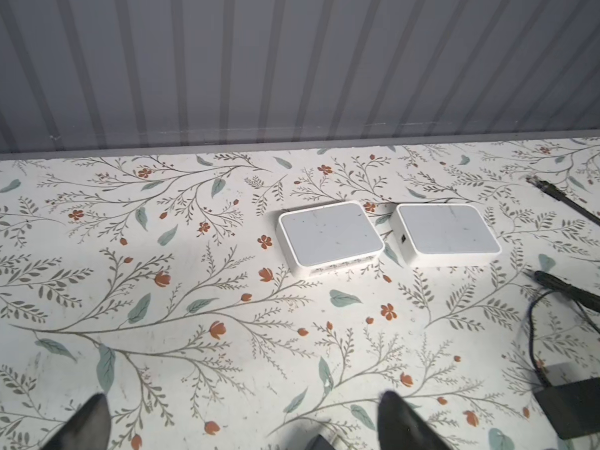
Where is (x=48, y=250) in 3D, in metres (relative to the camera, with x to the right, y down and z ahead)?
(-0.260, 0.025, 0.309)

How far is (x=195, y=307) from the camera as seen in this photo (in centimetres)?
31.4

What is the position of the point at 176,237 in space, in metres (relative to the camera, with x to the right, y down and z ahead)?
(-0.138, 0.013, 0.354)

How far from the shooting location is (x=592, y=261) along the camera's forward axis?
0.47m

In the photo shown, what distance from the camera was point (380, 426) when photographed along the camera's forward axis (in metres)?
0.10

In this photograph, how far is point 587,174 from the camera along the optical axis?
1.905 ft

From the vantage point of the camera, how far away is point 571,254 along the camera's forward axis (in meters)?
0.47

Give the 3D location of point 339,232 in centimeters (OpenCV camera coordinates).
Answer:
(3.8, 0.7, 38.0)

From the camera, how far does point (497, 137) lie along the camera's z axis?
61.8 cm

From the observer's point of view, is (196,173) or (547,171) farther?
(547,171)

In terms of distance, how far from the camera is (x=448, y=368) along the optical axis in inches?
13.43

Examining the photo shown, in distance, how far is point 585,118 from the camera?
0.68 metres

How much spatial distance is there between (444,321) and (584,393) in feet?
0.36

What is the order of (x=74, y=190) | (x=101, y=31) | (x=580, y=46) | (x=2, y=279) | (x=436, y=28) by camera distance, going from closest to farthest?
(x=2, y=279) → (x=101, y=31) → (x=74, y=190) → (x=436, y=28) → (x=580, y=46)

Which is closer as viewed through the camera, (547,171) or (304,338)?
(304,338)

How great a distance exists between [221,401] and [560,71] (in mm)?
644

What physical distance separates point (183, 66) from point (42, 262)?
0.26 meters

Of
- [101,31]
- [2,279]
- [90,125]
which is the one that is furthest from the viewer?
[90,125]

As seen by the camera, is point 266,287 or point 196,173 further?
point 196,173

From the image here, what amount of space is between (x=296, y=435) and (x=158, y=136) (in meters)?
0.38

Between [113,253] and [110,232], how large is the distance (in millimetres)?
27

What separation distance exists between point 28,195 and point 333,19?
0.41 meters

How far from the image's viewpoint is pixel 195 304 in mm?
316
